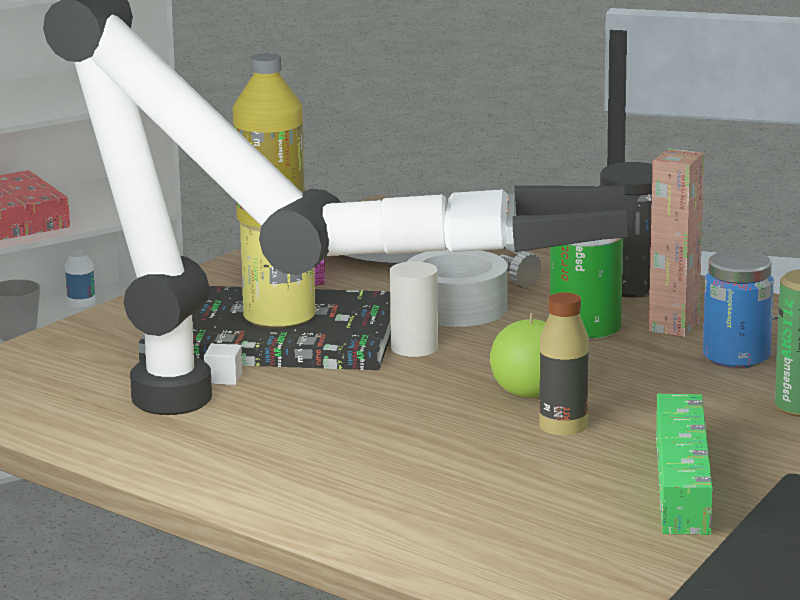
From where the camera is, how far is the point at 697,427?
230.1 cm

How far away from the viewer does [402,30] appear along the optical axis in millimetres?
7165

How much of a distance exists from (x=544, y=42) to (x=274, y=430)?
470.9 cm

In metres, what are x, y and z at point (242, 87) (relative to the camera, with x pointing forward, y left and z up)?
(6.649, 0.409, 0.552)

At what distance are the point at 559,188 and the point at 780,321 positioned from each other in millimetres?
281

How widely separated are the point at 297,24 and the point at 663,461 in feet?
16.796

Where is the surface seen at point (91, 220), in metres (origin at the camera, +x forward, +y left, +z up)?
(4.376, 0.528, 0.136)

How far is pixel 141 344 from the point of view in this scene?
101.47 inches

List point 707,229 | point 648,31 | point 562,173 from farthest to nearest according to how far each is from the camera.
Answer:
1. point 562,173
2. point 707,229
3. point 648,31

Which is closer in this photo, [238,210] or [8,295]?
[238,210]

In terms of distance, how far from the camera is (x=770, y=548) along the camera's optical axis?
2.148 meters

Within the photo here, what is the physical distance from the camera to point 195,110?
2306 millimetres

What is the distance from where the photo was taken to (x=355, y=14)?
733.9 centimetres

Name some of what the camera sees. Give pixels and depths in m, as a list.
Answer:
- bolt (523, 269): 2.756 m

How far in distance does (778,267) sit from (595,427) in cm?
165.0

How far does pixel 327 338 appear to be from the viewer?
258.1 cm

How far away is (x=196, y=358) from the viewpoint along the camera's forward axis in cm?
249.9

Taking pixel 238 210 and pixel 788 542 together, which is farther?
pixel 238 210
